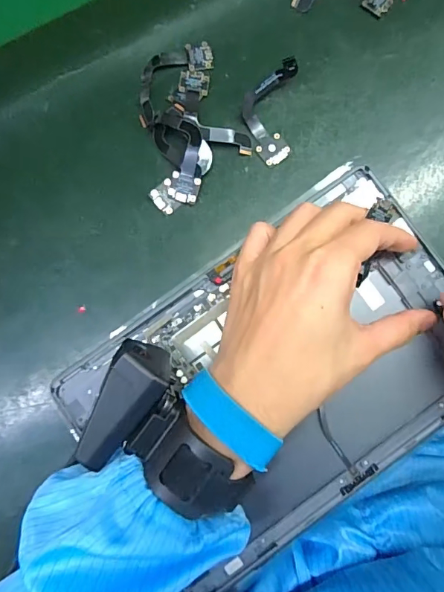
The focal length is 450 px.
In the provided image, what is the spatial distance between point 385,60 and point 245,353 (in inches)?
9.83

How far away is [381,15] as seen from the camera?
1.076ft

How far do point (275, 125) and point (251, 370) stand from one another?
7.48 inches

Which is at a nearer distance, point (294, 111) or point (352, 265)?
point (352, 265)

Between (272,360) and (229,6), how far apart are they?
272mm

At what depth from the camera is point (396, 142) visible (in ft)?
1.059

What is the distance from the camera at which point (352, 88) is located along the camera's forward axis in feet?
1.076

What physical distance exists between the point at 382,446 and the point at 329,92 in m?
0.253

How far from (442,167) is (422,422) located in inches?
7.04

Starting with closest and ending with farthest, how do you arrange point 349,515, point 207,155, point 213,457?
1. point 213,457
2. point 207,155
3. point 349,515

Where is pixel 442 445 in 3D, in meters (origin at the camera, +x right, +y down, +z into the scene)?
(0.219, 0.148, 0.449)

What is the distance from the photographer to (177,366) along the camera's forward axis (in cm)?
30.0

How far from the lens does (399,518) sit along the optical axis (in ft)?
1.189

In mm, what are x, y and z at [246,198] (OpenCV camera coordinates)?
(18, -72, 330)

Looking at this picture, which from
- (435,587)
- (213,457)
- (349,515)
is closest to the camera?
(213,457)

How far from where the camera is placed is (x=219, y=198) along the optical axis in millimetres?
330

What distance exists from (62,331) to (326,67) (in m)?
0.274

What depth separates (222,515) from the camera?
0.245m

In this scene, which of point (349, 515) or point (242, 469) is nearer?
point (242, 469)

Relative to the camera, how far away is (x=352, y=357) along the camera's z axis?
25.2 centimetres

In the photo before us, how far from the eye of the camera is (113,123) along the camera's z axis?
33.3cm

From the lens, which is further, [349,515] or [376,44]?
[349,515]

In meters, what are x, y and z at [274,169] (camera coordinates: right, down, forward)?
(0.039, -0.093, 0.329)
